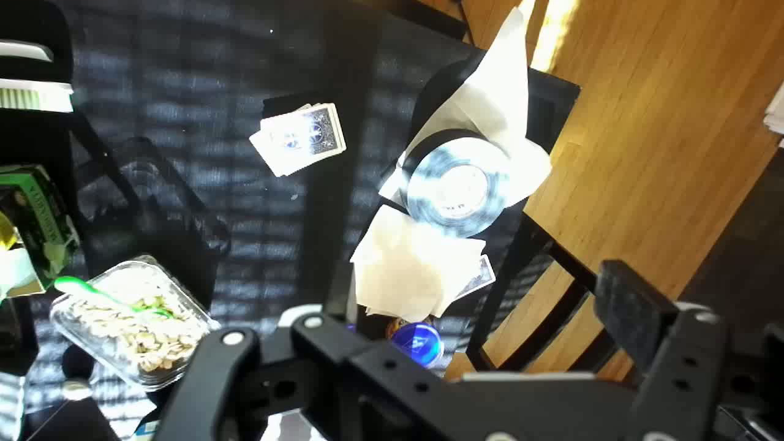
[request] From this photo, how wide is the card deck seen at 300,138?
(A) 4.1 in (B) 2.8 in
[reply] (B) 2.8 in
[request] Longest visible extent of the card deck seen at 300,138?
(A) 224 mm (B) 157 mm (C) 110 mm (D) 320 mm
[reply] (C) 110 mm
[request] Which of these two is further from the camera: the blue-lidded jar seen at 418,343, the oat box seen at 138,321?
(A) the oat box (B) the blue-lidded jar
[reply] (B) the blue-lidded jar
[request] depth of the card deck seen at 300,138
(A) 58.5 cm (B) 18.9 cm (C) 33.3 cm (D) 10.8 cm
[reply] (A) 58.5 cm
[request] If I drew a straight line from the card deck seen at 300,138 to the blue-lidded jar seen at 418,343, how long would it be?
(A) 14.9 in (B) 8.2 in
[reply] (A) 14.9 in
